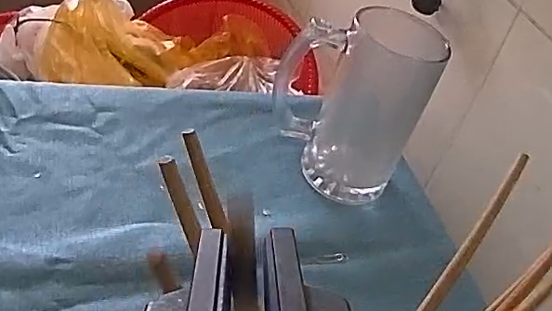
is the jug near (379,63) thinner than 0.22 m across
Answer yes or no.
Answer:
yes
How far is the jug near (379,63) from where the picture was taken? Roughly is fine.
Answer:
about 0.41 m
Compute the norm of the vector from the wooden chopstick near (456,265) to the jug near (379,63). Roughly is fine.
Answer:
about 0.21 m
